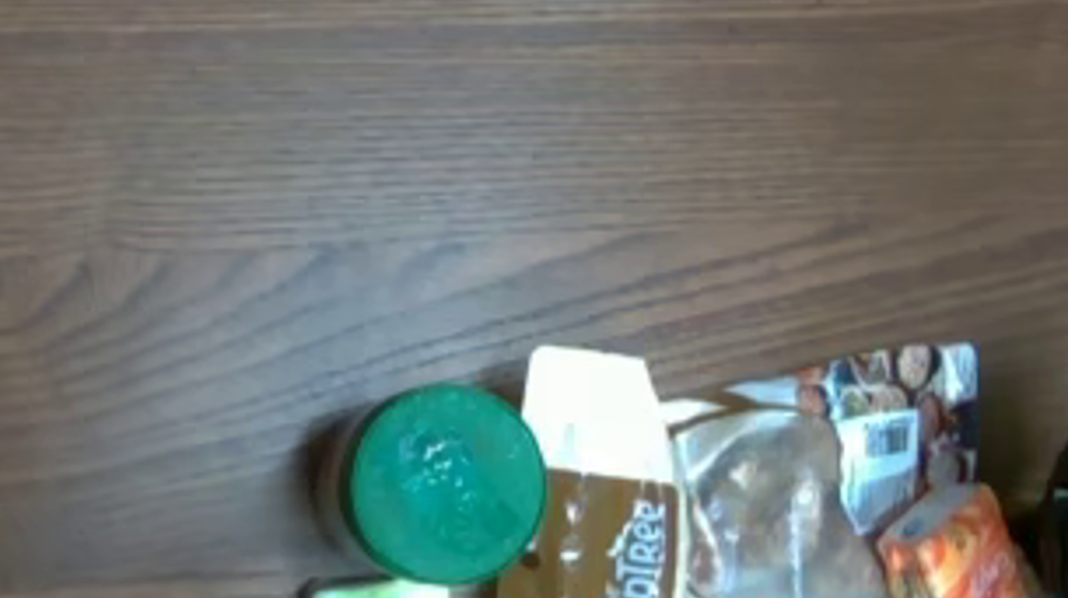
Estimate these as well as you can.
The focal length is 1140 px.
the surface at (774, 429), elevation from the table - 20 millimetres
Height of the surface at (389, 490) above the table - 87 millimetres
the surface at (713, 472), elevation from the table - 24 millimetres
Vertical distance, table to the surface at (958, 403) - 18 millimetres
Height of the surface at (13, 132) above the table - 0 millimetres
